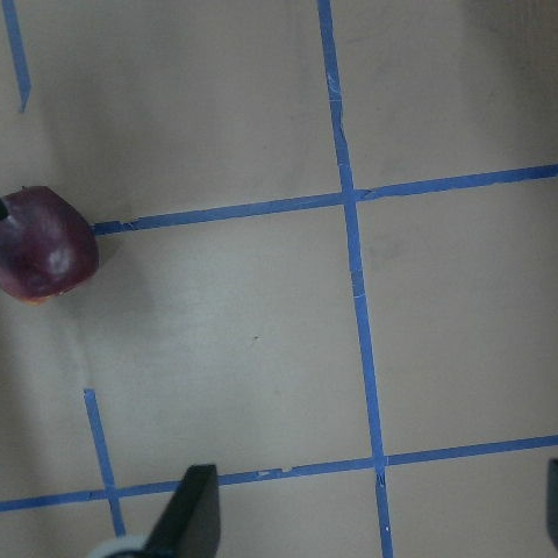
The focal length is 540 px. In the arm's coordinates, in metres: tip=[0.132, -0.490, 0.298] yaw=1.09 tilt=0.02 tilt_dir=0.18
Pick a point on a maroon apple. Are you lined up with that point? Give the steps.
Maroon apple: at (41, 252)
Going straight down, the gripper lands at: (351, 306)
Error right in the picture ≈ -0.225 m
Error up in the picture ≈ 0.056 m
Picture right, in the arm's axes = (cos(yaw), sin(yaw)) = (cos(1.09), sin(1.09)) = (0.462, 0.887)
Picture up, in the arm's axes = (-sin(yaw), cos(yaw)) = (-0.887, 0.462)
Move = error right · picture right + error up · picture up = -0.225 · (0.462, 0.887) + 0.056 · (-0.887, 0.462) = (-0.154, -0.174) m
Goal = tip + move = (0.132, -0.490) + (-0.154, -0.174) = (-0.022, -0.664) m
Length of the move = √((-0.154)² + (-0.174)²) = 0.232 m
Lined up (within 0.02 m)? 0.232 ≥ 0.02, so no
